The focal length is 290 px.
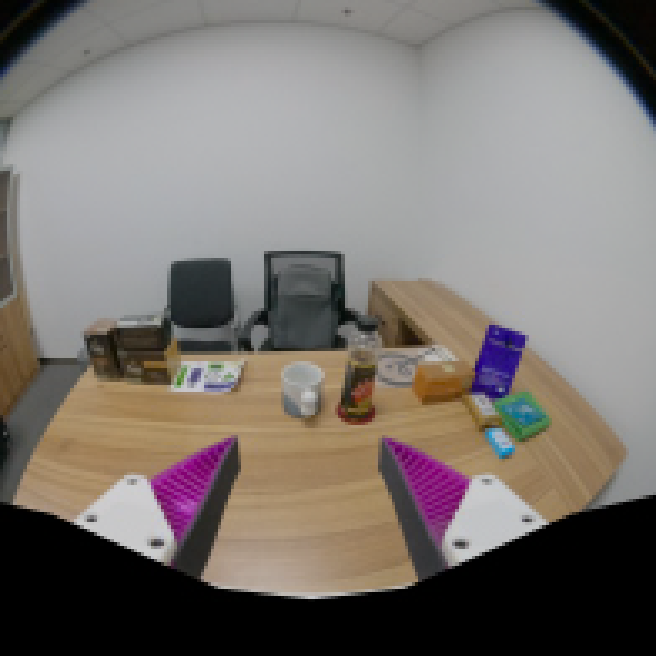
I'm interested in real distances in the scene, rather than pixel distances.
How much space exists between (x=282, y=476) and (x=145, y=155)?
192.2 centimetres

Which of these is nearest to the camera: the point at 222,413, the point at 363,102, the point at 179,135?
the point at 222,413

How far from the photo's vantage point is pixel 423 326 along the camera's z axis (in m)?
1.107

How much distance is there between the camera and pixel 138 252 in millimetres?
1584

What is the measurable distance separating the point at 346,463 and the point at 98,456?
0.514 meters

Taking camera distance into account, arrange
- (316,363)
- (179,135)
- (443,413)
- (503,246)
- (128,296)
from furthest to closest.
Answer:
(128,296) > (179,135) > (503,246) > (316,363) > (443,413)

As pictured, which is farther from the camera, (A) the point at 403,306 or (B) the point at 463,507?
(A) the point at 403,306

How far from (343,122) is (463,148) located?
2.506 feet

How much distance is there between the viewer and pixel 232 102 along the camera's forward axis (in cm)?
130.7

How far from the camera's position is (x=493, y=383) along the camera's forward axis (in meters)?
0.699

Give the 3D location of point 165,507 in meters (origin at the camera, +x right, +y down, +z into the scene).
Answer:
(-0.056, 0.063, 0.076)

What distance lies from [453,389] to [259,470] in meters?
0.500

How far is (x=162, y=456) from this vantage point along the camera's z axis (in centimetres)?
46.2

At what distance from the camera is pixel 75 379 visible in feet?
5.163

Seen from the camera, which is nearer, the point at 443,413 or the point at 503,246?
the point at 443,413

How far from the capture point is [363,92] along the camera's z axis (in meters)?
1.427

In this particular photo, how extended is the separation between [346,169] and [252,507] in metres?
1.826

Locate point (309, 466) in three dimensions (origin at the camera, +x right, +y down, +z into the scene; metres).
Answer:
(-0.032, 0.257, 0.498)

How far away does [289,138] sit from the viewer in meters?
1.504

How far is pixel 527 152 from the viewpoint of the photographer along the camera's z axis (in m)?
0.852

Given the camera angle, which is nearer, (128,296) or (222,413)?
(222,413)

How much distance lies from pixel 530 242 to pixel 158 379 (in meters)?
1.435

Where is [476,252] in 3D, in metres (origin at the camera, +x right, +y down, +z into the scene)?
(0.790, -0.398, 1.367)
